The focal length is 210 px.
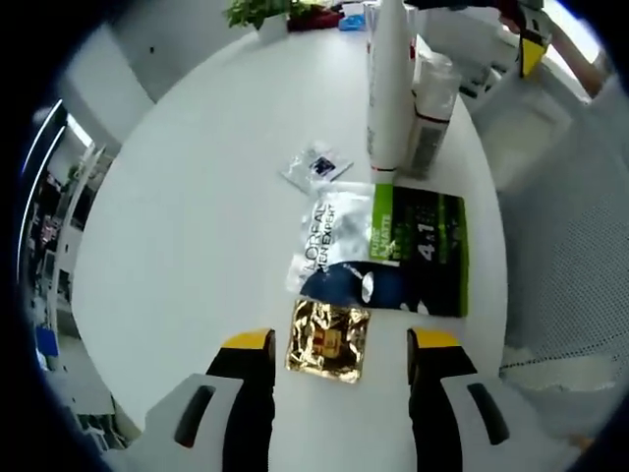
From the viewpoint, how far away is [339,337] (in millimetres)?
158

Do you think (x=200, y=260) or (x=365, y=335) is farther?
(x=200, y=260)

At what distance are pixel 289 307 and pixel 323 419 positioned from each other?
0.11m

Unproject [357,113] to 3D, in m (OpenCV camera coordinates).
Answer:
(0.031, -0.178, 0.247)

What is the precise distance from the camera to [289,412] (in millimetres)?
137

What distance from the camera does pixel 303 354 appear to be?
15.6cm

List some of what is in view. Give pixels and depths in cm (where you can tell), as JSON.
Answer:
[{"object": "small clear sachet", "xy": [316, 165]}, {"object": "gold foil sachet", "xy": [327, 340], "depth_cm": 15.8}, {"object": "mesh chair", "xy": [565, 245]}, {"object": "white table", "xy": [186, 216], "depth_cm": 22.4}, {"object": "clear-capped bottle", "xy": [430, 108]}, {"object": "tall white tube", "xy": [388, 84], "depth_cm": 8.9}]

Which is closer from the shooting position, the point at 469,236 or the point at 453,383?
the point at 453,383

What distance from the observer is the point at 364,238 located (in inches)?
7.17

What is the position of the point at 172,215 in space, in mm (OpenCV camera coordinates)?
(-232, -38, 230)

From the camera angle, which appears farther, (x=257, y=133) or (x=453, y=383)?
(x=257, y=133)

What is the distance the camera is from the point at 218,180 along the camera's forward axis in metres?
0.24

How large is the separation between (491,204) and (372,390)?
8.72 inches

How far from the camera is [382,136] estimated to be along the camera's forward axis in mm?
133

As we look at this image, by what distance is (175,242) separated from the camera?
21.3 centimetres

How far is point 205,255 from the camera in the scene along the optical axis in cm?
20.0

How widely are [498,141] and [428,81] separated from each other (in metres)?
0.20

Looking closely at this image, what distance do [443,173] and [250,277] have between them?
0.23 m
